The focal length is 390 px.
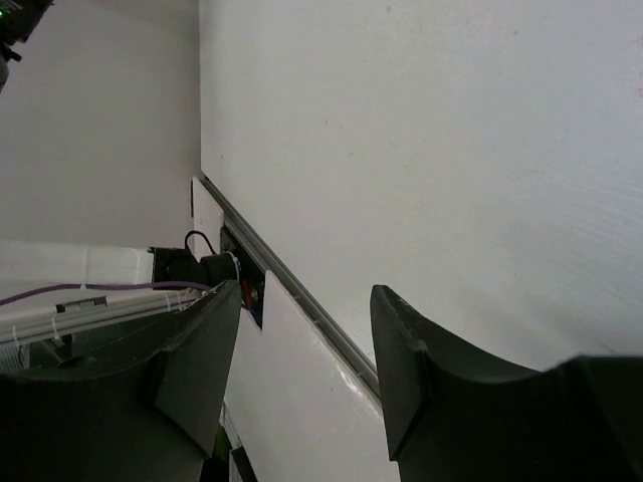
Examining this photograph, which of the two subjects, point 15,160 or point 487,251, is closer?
point 487,251

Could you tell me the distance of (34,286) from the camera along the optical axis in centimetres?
53.1

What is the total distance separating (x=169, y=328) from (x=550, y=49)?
230 millimetres

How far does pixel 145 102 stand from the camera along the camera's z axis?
0.765 meters

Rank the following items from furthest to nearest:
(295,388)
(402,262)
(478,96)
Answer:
(295,388), (402,262), (478,96)

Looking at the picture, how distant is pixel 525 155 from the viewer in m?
0.226

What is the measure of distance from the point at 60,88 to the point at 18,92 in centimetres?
6.5

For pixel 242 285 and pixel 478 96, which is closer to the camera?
pixel 478 96

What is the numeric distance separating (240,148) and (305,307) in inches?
10.97

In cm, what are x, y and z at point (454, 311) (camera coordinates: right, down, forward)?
(9.8, 4.8, 29.1)

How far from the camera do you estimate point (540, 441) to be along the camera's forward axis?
0.039 metres

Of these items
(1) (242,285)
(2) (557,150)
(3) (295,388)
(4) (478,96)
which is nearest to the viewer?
(2) (557,150)

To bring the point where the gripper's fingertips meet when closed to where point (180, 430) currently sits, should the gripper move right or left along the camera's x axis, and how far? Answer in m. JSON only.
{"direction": "left", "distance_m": 0.024}

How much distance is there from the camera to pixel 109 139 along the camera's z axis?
0.773m

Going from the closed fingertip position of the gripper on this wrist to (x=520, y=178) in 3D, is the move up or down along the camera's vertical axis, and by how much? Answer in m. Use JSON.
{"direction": "up", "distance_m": 0.057}

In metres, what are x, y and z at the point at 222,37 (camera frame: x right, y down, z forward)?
(-0.157, -0.330, 0.615)

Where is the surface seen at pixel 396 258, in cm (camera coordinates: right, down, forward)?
(6.4, 1.0, 33.8)

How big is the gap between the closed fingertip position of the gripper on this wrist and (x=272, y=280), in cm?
42.6

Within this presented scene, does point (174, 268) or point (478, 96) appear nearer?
point (478, 96)

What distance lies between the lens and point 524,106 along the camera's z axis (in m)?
0.223

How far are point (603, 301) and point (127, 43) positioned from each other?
2.666ft

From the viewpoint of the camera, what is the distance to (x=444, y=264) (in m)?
0.293

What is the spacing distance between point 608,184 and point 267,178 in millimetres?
418

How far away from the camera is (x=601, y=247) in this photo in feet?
0.655

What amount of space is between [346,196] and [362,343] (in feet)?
0.497

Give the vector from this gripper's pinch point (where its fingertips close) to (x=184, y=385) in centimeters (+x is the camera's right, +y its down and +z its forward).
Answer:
(-2.3, 1.3, -6.5)

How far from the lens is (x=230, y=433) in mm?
945
